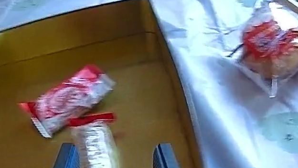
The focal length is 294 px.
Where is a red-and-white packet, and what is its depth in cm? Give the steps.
Position in the image: (69, 100)
Opposite edges: (32, 122), (103, 73)
Size in pixels = sqrt((103 - 32)^2 + (122 - 73)^2) = 86 px
True size: about 9.0 cm
Distance from the camera = focal length * true size / size in pixels = 294 * 9.0 / 86 = 30.8 cm
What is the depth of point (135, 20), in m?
0.35
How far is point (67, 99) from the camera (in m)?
0.29
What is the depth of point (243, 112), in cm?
25.2
